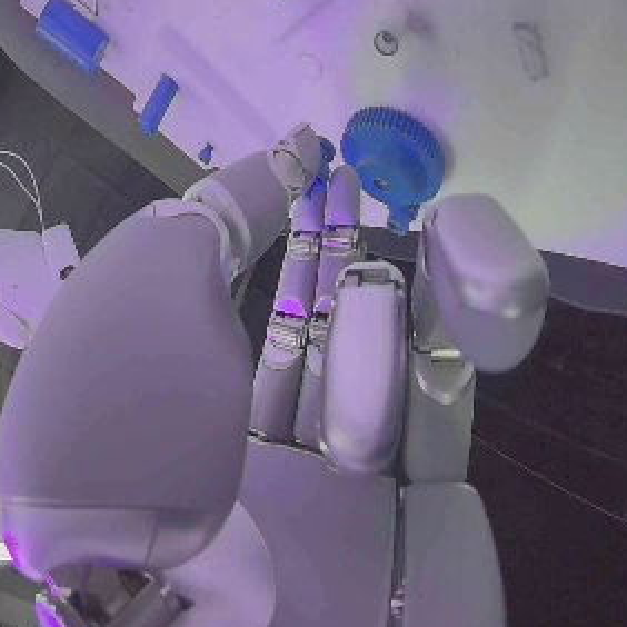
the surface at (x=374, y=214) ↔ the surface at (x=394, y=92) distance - 114 mm
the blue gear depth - 142 mm
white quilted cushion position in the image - not in the image
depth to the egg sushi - no egg sushi visible
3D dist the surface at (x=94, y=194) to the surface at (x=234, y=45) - 1166 mm
